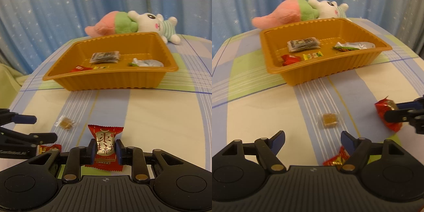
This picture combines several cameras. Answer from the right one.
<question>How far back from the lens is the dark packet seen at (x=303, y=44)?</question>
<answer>283 millimeters</answer>
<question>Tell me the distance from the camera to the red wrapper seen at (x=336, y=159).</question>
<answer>149 millimeters</answer>
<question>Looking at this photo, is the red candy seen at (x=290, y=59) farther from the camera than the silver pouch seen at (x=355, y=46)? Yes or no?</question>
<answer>no</answer>
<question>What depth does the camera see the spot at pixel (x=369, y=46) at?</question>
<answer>256 millimeters</answer>
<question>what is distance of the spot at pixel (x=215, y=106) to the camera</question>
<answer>201 millimeters</answer>
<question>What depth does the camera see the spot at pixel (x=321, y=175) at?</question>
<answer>55 millimeters</answer>
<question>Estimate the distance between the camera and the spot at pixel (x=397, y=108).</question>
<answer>168 millimeters</answer>
